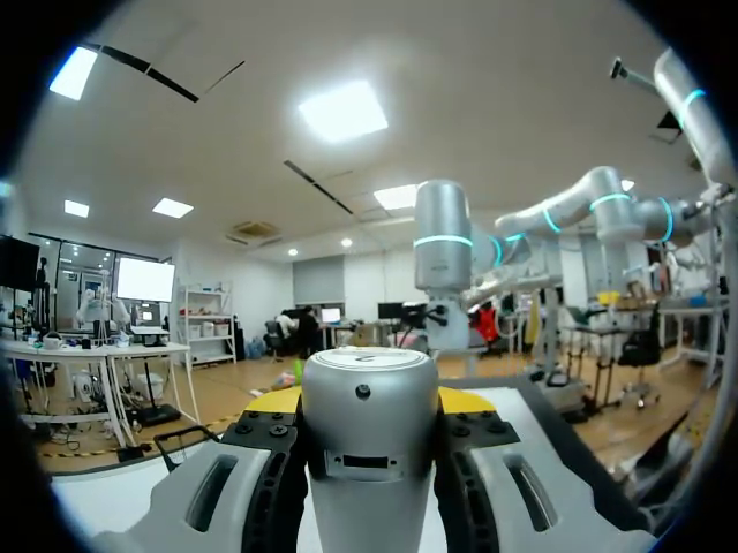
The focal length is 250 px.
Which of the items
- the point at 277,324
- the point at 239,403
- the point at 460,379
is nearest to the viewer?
the point at 460,379

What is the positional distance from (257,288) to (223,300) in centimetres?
92.3

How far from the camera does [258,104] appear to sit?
1424 millimetres

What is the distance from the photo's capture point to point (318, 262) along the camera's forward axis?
561.6cm

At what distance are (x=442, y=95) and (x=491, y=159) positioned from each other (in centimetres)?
119.4

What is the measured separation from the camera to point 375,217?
4.08 metres

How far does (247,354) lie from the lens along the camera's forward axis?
15.633 feet

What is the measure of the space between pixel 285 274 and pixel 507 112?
571.6cm

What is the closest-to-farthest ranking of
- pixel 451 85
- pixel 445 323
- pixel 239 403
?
1. pixel 445 323
2. pixel 451 85
3. pixel 239 403

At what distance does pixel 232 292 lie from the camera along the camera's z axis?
15.086 feet

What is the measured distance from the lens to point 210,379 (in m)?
2.89

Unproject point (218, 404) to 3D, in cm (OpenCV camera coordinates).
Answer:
(-172.2, 132.6, 205.4)

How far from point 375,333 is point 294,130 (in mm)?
3997

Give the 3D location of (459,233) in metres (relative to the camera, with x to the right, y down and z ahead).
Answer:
(0.133, -0.081, 0.361)

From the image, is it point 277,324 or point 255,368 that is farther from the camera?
point 277,324

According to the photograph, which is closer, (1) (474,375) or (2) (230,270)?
(1) (474,375)

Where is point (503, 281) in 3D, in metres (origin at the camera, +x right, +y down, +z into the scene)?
(0.866, -0.022, 1.487)

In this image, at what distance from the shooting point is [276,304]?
18.252ft

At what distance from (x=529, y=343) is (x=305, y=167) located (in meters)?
4.47

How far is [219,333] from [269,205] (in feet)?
9.15

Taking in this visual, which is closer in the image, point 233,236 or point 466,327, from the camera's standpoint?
point 466,327

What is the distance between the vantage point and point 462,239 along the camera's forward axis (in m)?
0.36

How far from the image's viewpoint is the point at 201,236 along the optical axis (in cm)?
393.1
